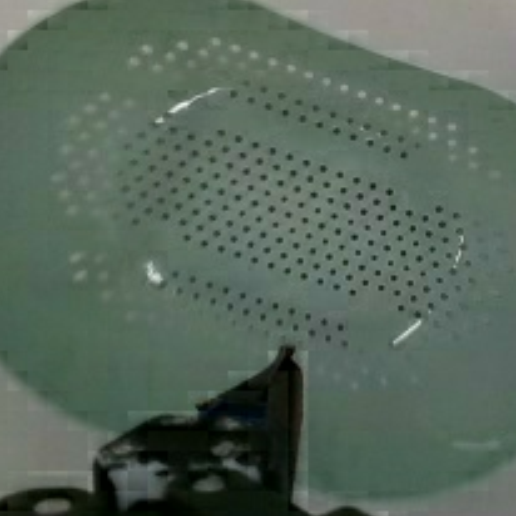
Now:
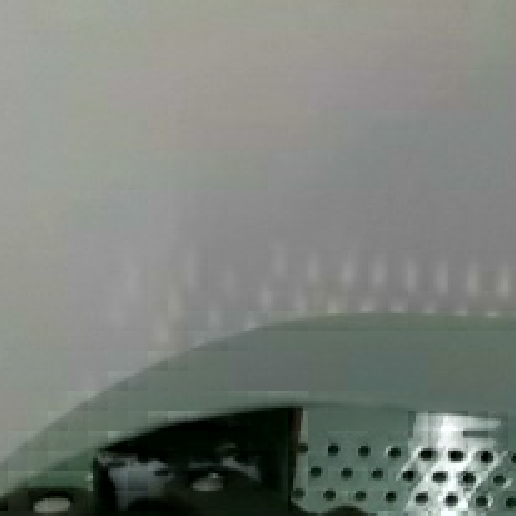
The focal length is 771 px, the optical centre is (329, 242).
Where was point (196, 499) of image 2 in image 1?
on the gripper
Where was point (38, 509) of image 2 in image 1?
on the gripper
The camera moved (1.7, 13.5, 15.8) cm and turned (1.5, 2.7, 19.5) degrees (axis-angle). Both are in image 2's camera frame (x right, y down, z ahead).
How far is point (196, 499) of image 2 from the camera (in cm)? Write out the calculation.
Same point in image 1: it moves with the camera, so can't triangulate
Depth by eye ~ 9.7 cm
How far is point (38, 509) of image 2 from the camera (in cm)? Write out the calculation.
Same point in image 1: it moves with the camera, so can't triangulate
Depth by eye ~ 9.3 cm
